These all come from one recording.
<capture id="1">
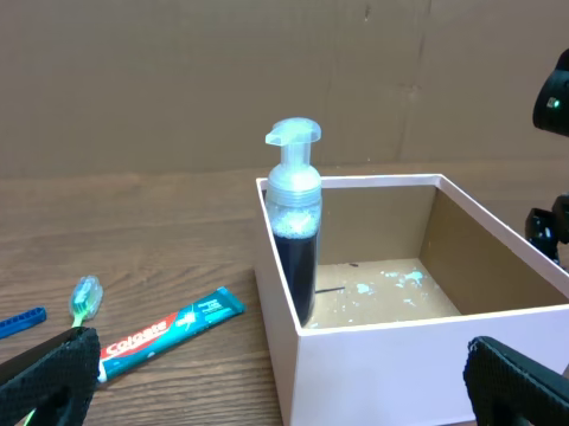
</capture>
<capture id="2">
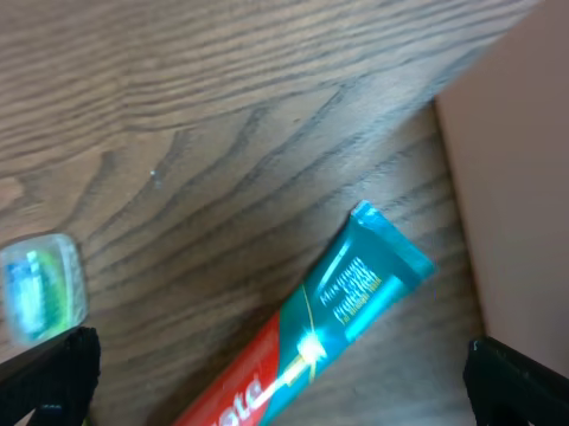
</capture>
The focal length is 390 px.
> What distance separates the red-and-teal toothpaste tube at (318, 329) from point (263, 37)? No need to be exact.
11 cm
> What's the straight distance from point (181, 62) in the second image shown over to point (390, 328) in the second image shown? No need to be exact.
13 cm
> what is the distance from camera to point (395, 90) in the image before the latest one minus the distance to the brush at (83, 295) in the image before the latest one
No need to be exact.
30 cm
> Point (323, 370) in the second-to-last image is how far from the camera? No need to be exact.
21 cm
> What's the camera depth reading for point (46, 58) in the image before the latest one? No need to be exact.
49 cm
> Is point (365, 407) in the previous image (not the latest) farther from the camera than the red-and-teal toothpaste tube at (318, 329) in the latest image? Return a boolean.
True
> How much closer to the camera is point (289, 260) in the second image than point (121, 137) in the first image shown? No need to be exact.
41 cm
